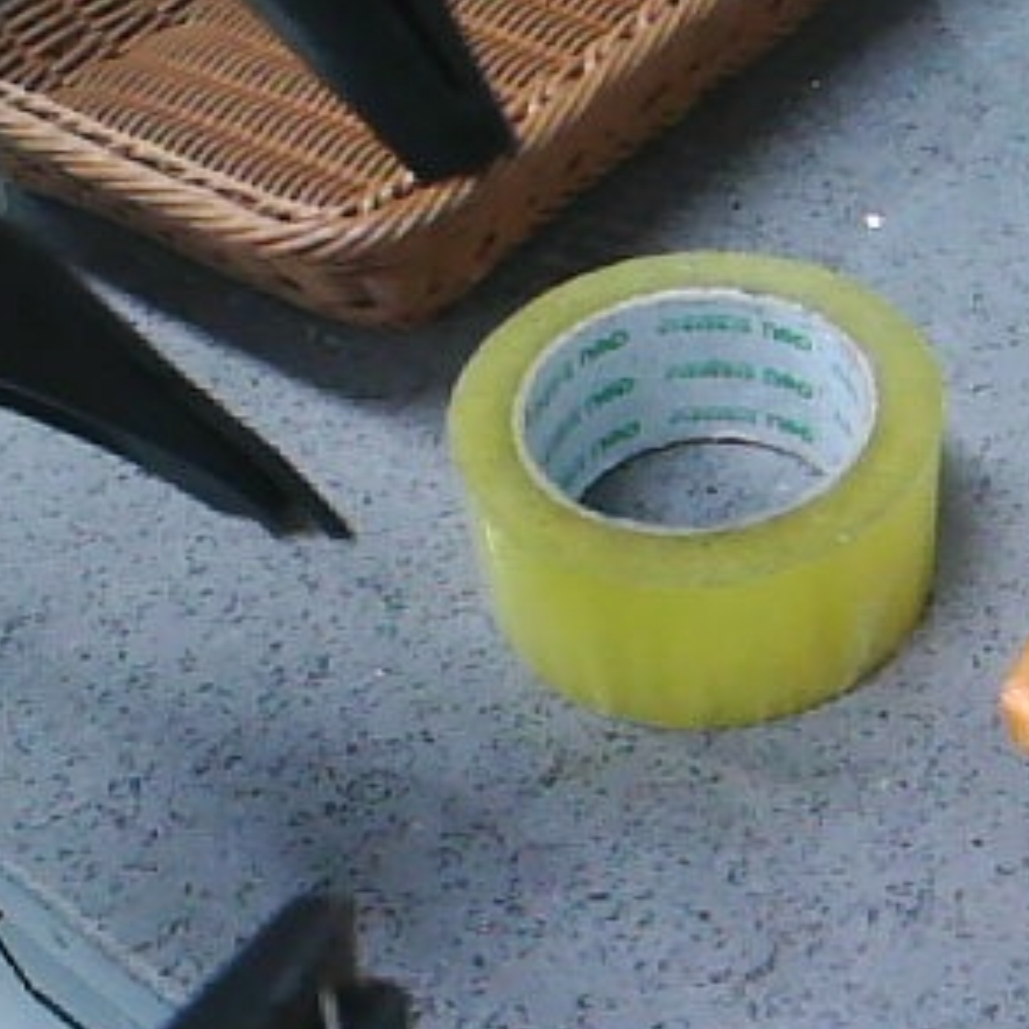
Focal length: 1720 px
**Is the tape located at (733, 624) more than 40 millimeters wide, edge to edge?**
yes

